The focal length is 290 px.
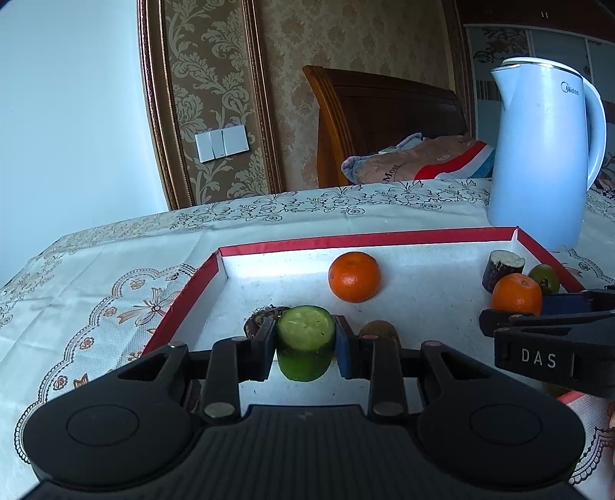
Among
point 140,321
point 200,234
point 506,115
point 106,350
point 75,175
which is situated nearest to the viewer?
point 106,350

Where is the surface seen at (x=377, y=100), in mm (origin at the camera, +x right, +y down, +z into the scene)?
(358, -759, 1232)

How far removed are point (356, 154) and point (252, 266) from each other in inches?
38.38

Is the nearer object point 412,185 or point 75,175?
point 412,185

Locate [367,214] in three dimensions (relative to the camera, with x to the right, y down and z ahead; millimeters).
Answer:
(90, -59, 403)

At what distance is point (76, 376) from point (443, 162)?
1.328 m

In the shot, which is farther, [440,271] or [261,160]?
[261,160]

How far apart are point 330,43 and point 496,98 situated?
2744 mm

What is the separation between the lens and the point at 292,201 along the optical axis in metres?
0.490

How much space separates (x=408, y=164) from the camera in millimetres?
984

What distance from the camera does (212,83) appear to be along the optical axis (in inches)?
29.38

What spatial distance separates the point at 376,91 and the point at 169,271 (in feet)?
4.387

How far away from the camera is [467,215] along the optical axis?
0.368 meters

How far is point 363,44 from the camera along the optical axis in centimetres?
120.1

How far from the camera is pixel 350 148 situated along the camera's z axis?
1.099m

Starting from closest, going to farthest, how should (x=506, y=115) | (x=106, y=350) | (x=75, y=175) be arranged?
(x=106, y=350) < (x=506, y=115) < (x=75, y=175)

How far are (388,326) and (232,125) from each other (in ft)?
2.830

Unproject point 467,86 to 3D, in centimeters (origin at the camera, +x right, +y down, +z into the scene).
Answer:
(175.2, -182.0, 232.9)

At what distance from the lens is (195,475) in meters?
0.038

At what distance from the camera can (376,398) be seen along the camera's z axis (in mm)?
65

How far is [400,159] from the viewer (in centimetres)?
103.4

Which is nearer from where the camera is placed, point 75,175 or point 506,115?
point 506,115

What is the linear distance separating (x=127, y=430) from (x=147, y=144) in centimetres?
83.9
